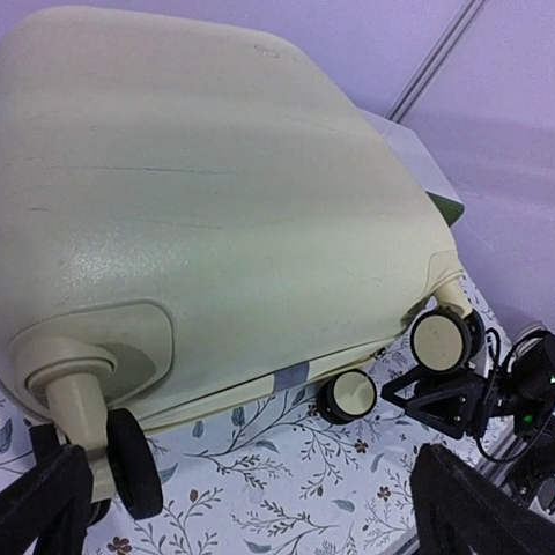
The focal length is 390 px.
Query: How far in front of the end effector tip, along its axis, is the small black-rimmed wheel at (130, 453)?
Result: 4 cm
Query: Whether the small black-rimmed wheel at (130, 453) is to the gripper's right. Yes or no?
Result: no
